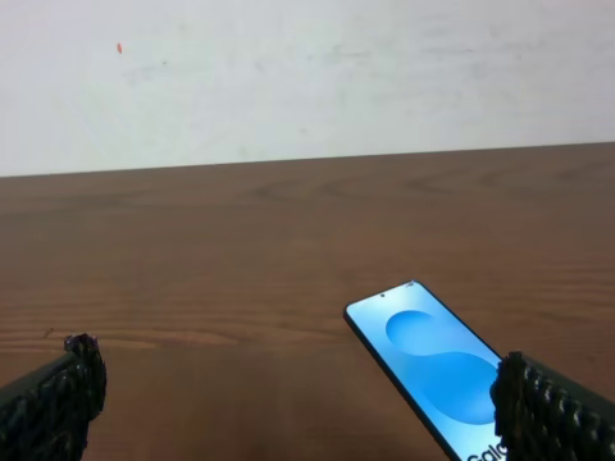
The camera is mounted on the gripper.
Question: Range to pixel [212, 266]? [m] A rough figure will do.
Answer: 0.40 m

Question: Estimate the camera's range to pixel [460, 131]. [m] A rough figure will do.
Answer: 0.61 m

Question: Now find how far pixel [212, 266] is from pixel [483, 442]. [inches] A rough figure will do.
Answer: 11 in

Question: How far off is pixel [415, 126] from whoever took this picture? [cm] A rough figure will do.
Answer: 60 cm

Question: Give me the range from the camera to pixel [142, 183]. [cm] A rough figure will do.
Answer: 56 cm

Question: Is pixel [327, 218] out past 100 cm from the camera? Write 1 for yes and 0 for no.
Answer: 0

